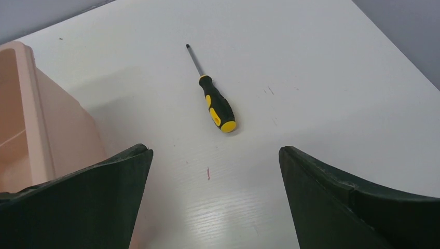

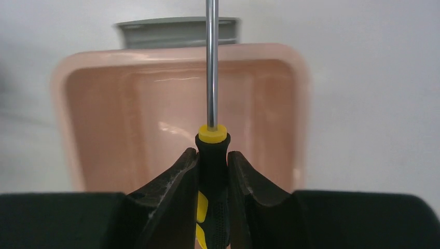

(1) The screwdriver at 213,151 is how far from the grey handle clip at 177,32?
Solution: Roughly 23.2 centimeters in a straight line.
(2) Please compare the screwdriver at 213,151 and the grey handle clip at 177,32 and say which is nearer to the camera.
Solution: Pretty sure it's the screwdriver.
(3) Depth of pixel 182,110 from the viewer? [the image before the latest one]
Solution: About 33.7 centimeters.
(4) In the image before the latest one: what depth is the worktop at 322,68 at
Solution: 31.6 centimeters from the camera.
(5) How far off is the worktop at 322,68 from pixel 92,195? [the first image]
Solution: 32.2 centimeters
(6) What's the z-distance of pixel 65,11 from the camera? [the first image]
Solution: Pixel 65,11 sits about 53.4 centimeters away.
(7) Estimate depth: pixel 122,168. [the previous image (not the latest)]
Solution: Around 10.8 centimeters.
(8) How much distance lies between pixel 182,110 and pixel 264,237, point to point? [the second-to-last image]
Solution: Just about 20.1 centimeters.
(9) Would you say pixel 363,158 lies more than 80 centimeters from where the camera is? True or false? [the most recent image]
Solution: False
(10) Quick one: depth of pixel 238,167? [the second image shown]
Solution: 10.2 centimeters.
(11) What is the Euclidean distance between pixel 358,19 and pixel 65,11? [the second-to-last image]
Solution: Roughly 62.6 centimeters in a straight line.
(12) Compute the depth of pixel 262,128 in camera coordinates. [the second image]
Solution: Approximately 32.0 centimeters.
